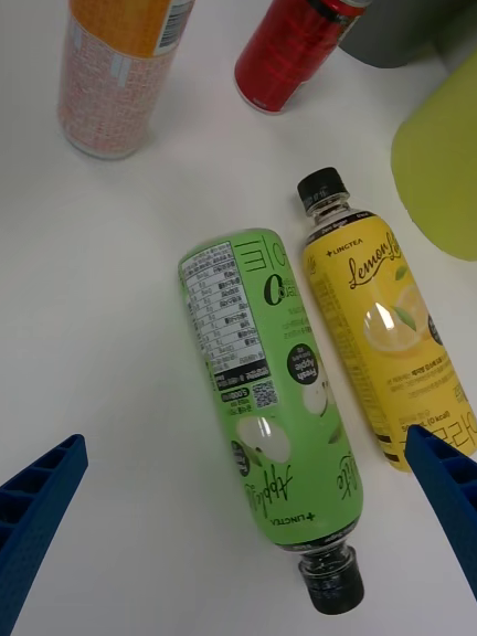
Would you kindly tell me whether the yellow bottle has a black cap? Yes, it does.
What distance is the spot at (254, 593) from the camera at? (in millimeters) Reply in plain English. Seen from the camera, the spot at (254, 593) lies at a depth of 248mm.
Which of the yellow bottle at (387, 338) or the green bottle at (264, 388) is the shorter distance from the camera? Reply in plain English. Of the yellow bottle at (387, 338) and the green bottle at (264, 388), the lower depth value goes to the green bottle.
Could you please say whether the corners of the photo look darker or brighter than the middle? Somewhat darker
Let me know the depth of the spot at (415, 55). (in millimeters) Reply in plain English. The spot at (415, 55) has a depth from the camera of 446mm.
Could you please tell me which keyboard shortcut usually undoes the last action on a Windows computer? Ctrl+Z
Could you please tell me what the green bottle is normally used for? It is normally used to hold a drink.
